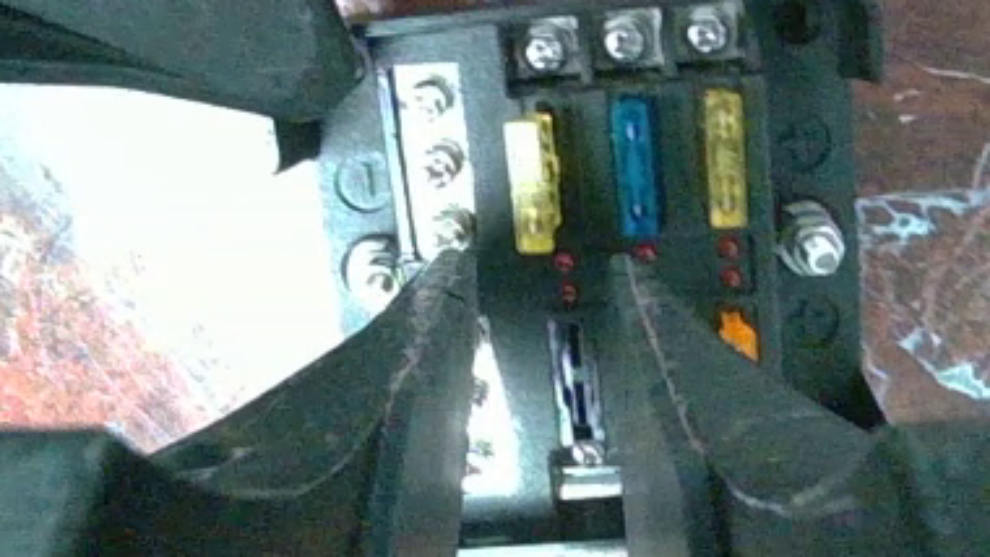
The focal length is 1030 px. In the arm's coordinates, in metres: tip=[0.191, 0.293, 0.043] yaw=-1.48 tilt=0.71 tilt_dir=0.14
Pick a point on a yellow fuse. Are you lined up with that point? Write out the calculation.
Yellow fuse: at (532, 160)
Spot straight below the gripper: (513, 260)
Offset right in the image: about 0.003 m
Offset up in the image: about 0.016 m
Image right, in the arm's axes = (cos(yaw), sin(yaw)) = (cos(-1.48), sin(-1.48)) = (0.091, -0.996)
Image up, in the arm's axes = (-sin(yaw), cos(yaw)) = (0.996, 0.091)
Move = offset right * image right + offset up * image up = 0.003 * (0.091, -0.996) + 0.016 * (0.996, 0.091) = (0.016, -0.002) m
Target = tip + move = (0.191, 0.293) + (0.016, -0.002) = (0.207, 0.291) m
Distance to move = sqrt(0.016^2 + (-0.002)^2) = 0.016 m
Lined up (within 0.02 m)? 0.016 < 0.02, so yes
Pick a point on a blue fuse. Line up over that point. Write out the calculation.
Blue fuse: at (631, 113)
Spot straight below the gripper: (513, 260)
Offset right in the image: about 0.017 m
Offset up in the image: about 0.023 m
Image right, in the arm's axes = (cos(yaw), sin(yaw)) = (cos(-1.48), sin(-1.48)) = (0.091, -0.996)
Image up, in the arm's axes = (-sin(yaw), cos(yaw)) = (0.996, 0.091)
Move = offset right * image right + offset up * image up = 0.017 * (0.091, -0.996) + 0.023 * (0.996, 0.091) = (0.024, -0.015) m
Target = tip + move = (0.191, 0.293) + (0.024, -0.015) = (0.215, 0.278) m
Distance to move = sqrt(0.024^2 + (-0.015)^2) = 0.028 m
Lined up before moving (within 0.02 m)? 0.028 >= 0.02, so no
